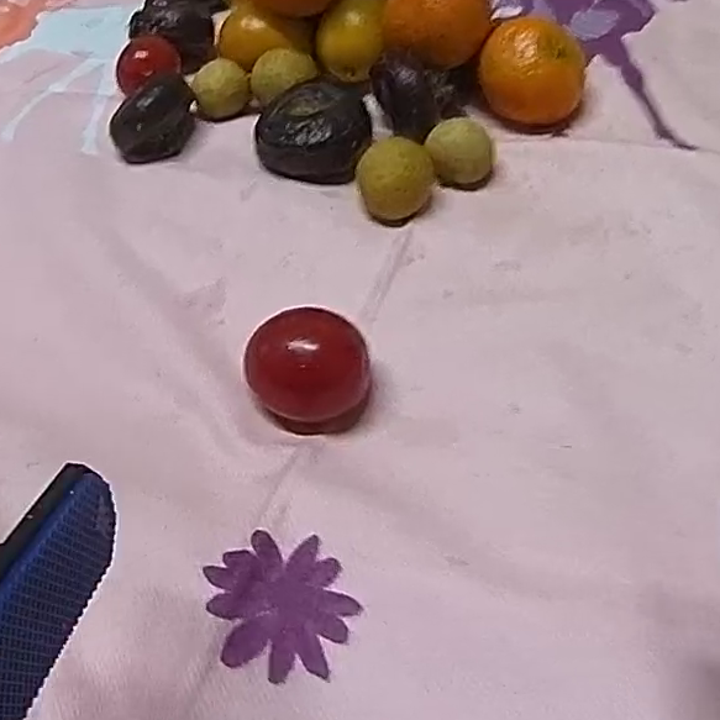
<question>width of the red fruit at (305, 363)? [cm]</question>
<answer>To grasp the red fruit at (305, 363), the gripper must open about 3.2 centimetres.</answer>
<question>Is the red fruit at (305, 363) farther from the camera than the yellow fruit at (353, 29), or is it the other way around?</question>
<answer>In terms of distance to the camera, between the red fruit at (305, 363) and the yellow fruit at (353, 29) the larger belongs to the yellow fruit.</answer>
<question>Length of the straight line joining the red fruit at (305, 363) and the yellow fruit at (353, 29)? [cm]</question>
<answer>The straight-line distance between the red fruit at (305, 363) and the yellow fruit at (353, 29) is 16.7 centimetres.</answer>
